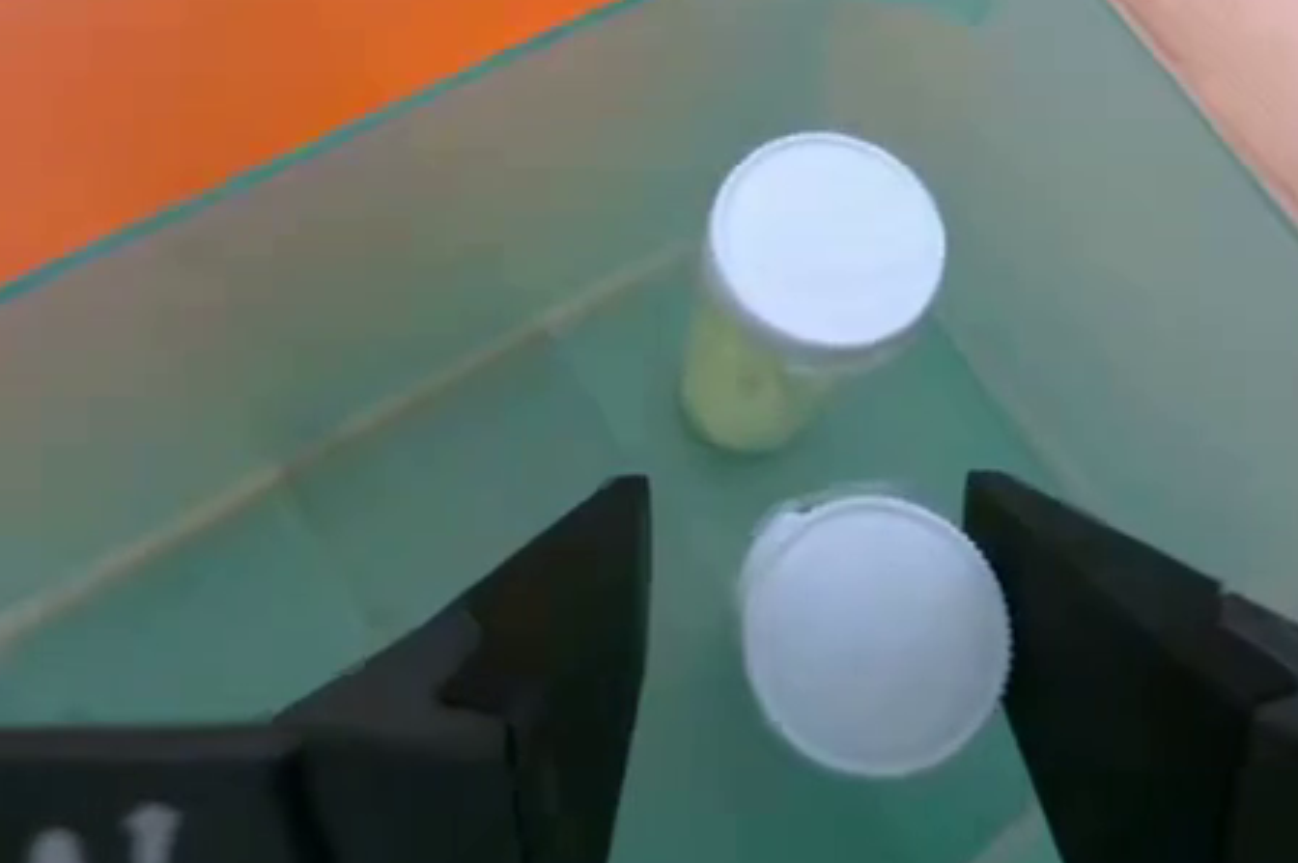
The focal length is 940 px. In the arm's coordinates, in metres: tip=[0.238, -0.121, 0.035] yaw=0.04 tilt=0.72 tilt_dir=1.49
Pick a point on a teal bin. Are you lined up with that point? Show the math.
Teal bin: at (186, 464)
Spot straight below the gripper: (821, 523)
Error right in the picture ~ -0.090 m
Error up in the picture ~ 0.015 m
Picture right, in the arm's axes = (cos(yaw), sin(yaw)) = (cos(0.04), sin(0.04)) = (0.999, 0.040)
Picture up, in the arm's axes = (-sin(yaw), cos(yaw)) = (-0.040, 0.999)
Move = error right * picture right + error up * picture up = -0.090 * (0.999, 0.040) + 0.015 * (-0.040, 0.999) = (-0.091, 0.011) m
Goal = tip + move = (0.238, -0.121) + (-0.091, 0.011) = (0.147, -0.110) m
Length of the move = sqrt((-0.091)**2 + 0.011**2) = 0.092 m
Lined up (within 0.02 m)? 0.092 >= 0.02, so no
